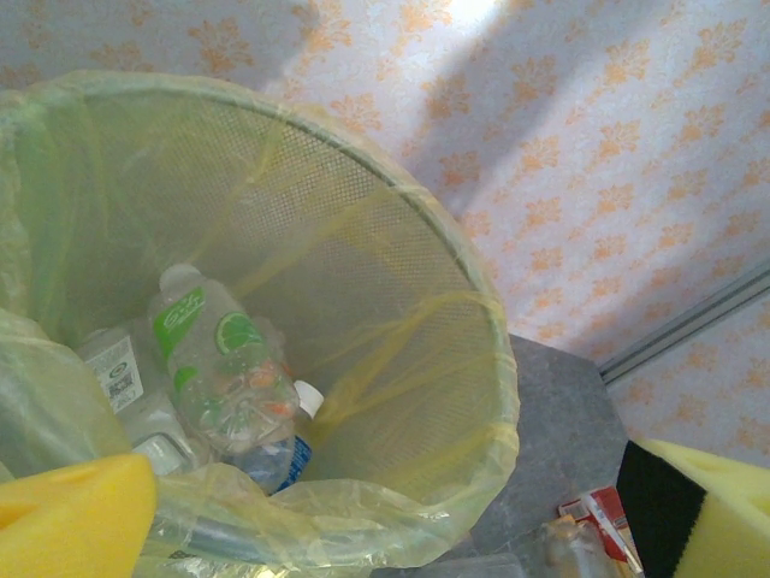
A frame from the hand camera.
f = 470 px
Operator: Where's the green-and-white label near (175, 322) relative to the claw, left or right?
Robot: I'd say left.
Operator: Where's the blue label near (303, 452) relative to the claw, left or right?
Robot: I'd say left.
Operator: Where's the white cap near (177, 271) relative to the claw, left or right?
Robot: I'd say left.
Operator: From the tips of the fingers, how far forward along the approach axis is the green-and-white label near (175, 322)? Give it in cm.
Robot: Close to 19.3 centimeters.
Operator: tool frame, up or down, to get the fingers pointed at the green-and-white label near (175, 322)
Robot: It's down in the gripper's frame.
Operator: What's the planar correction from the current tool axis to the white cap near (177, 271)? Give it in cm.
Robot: The alignment correction needed for the white cap near (177, 271) in gripper coordinates is 15.8 centimeters left and 7.1 centimeters down.
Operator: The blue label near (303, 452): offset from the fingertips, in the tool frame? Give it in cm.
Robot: Go 6.5 centimeters left, 20.8 centimeters down and 21.2 centimeters forward.
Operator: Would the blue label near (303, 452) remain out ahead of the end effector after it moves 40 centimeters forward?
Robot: No.
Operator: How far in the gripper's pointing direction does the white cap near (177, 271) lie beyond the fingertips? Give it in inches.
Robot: The white cap near (177, 271) is 10.1 inches ahead.
